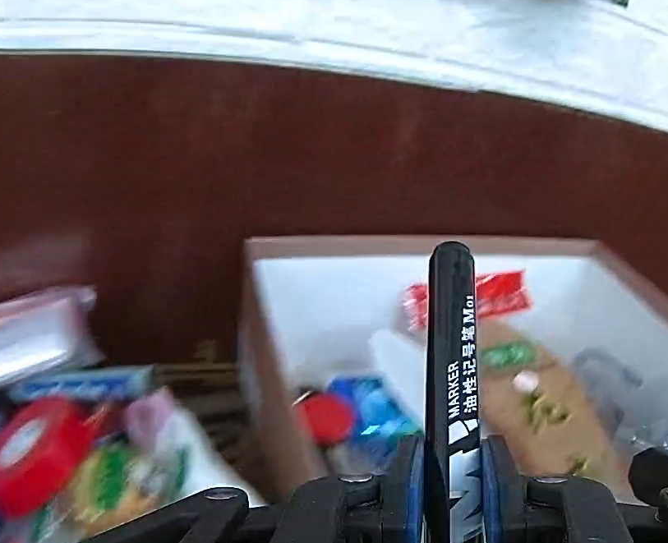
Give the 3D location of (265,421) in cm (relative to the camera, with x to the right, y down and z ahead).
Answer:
(-4.2, 8.7, 35.3)

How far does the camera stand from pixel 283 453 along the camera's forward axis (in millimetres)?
302

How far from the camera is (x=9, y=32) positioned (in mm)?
340

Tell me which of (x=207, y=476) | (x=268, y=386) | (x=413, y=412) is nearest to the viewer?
(x=207, y=476)

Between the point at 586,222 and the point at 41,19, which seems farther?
the point at 586,222

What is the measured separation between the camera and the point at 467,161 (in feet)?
1.460

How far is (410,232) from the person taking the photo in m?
0.459

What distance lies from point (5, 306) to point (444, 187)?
12.94 inches

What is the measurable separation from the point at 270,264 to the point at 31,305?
16.9 centimetres

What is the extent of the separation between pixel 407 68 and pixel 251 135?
128mm

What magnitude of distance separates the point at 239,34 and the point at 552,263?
0.309m

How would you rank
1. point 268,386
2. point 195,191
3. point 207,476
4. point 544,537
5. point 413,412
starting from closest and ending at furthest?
point 544,537
point 207,476
point 268,386
point 413,412
point 195,191

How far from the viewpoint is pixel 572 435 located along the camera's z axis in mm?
359

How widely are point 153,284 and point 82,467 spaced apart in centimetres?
16.7

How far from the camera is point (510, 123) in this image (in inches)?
17.37

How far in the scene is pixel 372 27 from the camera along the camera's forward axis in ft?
1.357

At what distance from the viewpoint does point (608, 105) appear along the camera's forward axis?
499 millimetres

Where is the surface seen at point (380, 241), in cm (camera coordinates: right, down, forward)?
(3.3, -2.2, 44.4)

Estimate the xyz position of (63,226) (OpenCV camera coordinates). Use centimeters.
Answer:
(-18.5, -3.2, 38.8)

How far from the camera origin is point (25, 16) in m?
0.340

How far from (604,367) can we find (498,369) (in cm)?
8.3

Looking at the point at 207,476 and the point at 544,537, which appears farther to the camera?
the point at 207,476

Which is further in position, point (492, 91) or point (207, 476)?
point (492, 91)
